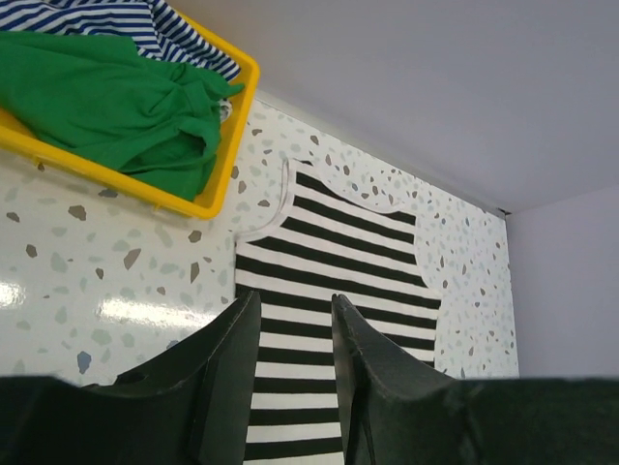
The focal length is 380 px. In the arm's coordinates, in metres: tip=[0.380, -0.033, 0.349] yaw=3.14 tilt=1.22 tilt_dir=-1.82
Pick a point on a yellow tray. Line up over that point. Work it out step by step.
Yellow tray: pixel (17, 139)
Spot straight below the gripper: (134, 333)
Error right in the image ~ -0.133 m
Error up in the image ~ 0.165 m
Image right, in the arm's axes = (cos(yaw), sin(yaw)) = (cos(3.14), sin(3.14)) = (-1.000, 0.002)
Image up, in the arm's axes = (-sin(yaw), cos(yaw)) = (-0.002, -1.000)
Move = error right * image right + error up * image up = -0.133 * (-1.000, 0.002) + 0.165 * (-0.002, -1.000) = (0.133, -0.165) m
New position = tip + move = (0.380, -0.033) + (0.133, -0.165) = (0.513, -0.198) m
Distance to move = sqrt(0.133**2 + (-0.165)**2) = 0.212 m
Lined up to begin with (within 0.02 m)? 0.212 >= 0.02, so no
